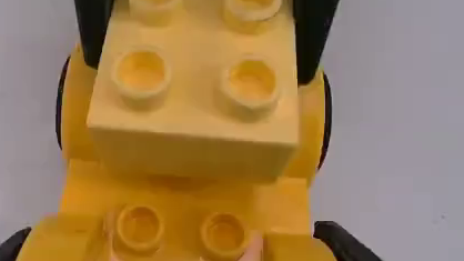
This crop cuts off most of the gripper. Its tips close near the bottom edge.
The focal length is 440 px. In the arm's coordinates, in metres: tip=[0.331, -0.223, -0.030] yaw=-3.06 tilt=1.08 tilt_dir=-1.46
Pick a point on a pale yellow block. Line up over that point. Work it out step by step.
Pale yellow block: at (192, 122)
Going straight down, the gripper lands at: (176, 249)
Offset right in the picture ≈ 0.005 m
Offset up in the picture ≈ 0.010 m
Picture right, in the arm's axes = (cos(yaw), sin(yaw)) = (cos(-3.06), sin(-3.06)) = (-0.997, -0.082)
Picture up, in the arm's axes = (-sin(yaw), cos(yaw)) = (0.082, -0.997)
Move = offset right · picture right + offset up · picture up = 0.005 · (-0.997, -0.082) + 0.010 · (0.082, -0.997) = (-0.004, -0.010) m
Target = tip + move = (0.331, -0.223) + (-0.004, -0.010) = (0.327, -0.233) m
Distance to move = √((-0.004)² + (-0.010)²) = 0.011 m
Lined up before the move (within 0.02 m)? 0.011 < 0.02, so yes
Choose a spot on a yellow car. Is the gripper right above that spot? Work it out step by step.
Yellow car: at (184, 197)
Going straight down, the gripper lands at: (176, 249)
Offset right in the picture ≈ 0.003 m
Offset up in the picture ≈ 0.008 m
Picture right, in the arm's axes = (cos(yaw), sin(yaw)) = (cos(-3.06), sin(-3.06)) = (-0.997, -0.082)
Picture up, in the arm's axes = (-sin(yaw), cos(yaw)) = (0.082, -0.997)
Move = offset right · picture right + offset up · picture up = 0.003 · (-0.997, -0.082) + 0.008 · (0.082, -0.997) = (-0.002, -0.008) m
Target = tip + move = (0.331, -0.223) + (-0.002, -0.008) = (0.329, -0.231) m
Distance to move = √((-0.002)² + (-0.008)²) = 0.008 m
Lined up (within 0.02 m)? 0.008 < 0.02, so yes
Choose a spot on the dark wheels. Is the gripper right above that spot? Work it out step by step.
Dark wheels: at (328, 123)
Going straight down, the gripper lands at: (176, 249)
Offset right in the picture ≈ 0.036 m
Offset up in the picture ≈ 0.025 m
Picture right, in the arm's axes = (cos(yaw), sin(yaw)) = (cos(-3.06), sin(-3.06)) = (-0.997, -0.082)
Picture up, in the arm's axes = (-sin(yaw), cos(yaw)) = (0.082, -0.997)
Move = offset right · picture right + offset up · picture up = 0.036 · (-0.997, -0.082) + 0.025 · (0.082, -0.997) = (-0.034, -0.028) m
Target = tip + move = (0.331, -0.223) + (-0.034, -0.028) = (0.297, -0.251) m
Distance to move = √((-0.034)² + (-0.028)²) = 0.044 m
Lined up (within 0.02 m)? 0.044 ≥ 0.02, so no
